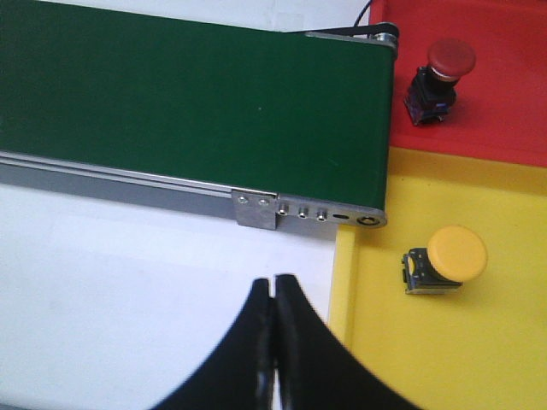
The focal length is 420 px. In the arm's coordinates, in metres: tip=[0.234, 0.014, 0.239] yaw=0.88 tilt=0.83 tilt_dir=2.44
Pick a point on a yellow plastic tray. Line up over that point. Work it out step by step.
Yellow plastic tray: at (444, 360)
Spot straight below the gripper: (278, 375)
Error right in the image ≈ 0.127 m
Error up in the image ≈ 0.009 m
Image right, in the arm's axes = (cos(yaw), sin(yaw)) = (cos(0.88), sin(0.88)) = (0.637, 0.771)
Image up, in the arm's axes = (-sin(yaw), cos(yaw)) = (-0.771, 0.637)
Move = error right × image right + error up × image up = 0.127 × (0.637, 0.771) + 0.009 × (-0.771, 0.637) = (0.074, 0.104) m
Target = tip + move = (0.234, 0.014) + (0.074, 0.104) = (0.308, 0.118) m
Distance to move = √(0.074² + 0.104²) = 0.128 m
Lined up already (within 0.02 m)? 0.128 ≥ 0.02, so no
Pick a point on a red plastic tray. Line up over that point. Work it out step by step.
Red plastic tray: at (504, 110)
Spot straight below the gripper: (278, 375)
Error right in the image ≈ 0.224 m
Error up in the image ≈ 0.232 m
Image right, in the arm's axes = (cos(yaw), sin(yaw)) = (cos(0.88), sin(0.88)) = (0.637, 0.771)
Image up, in the arm's axes = (-sin(yaw), cos(yaw)) = (-0.771, 0.637)
Move = error right × image right + error up × image up = 0.224 × (0.637, 0.771) + 0.232 × (-0.771, 0.637) = (-0.036, 0.320) m
Target = tip + move = (0.234, 0.014) + (-0.036, 0.320) = (0.198, 0.334) m
Distance to move = √((-0.036)² + 0.320²) = 0.322 m
Lined up already (within 0.02 m)? 0.322 ≥ 0.02, so no
